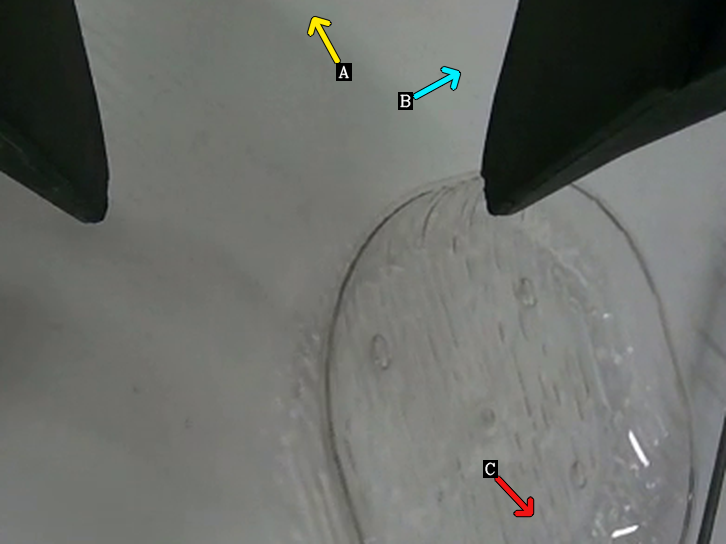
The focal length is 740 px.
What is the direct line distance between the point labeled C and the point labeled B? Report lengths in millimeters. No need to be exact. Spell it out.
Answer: One hundred forty millimetres
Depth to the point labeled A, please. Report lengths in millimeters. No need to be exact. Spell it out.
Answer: Two hundred ten millimetres
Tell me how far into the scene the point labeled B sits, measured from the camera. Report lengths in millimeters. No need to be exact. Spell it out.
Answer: Two hundred forty-two millimetres
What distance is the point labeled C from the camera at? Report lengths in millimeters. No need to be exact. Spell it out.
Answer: Two hundred thirty-two millimetres
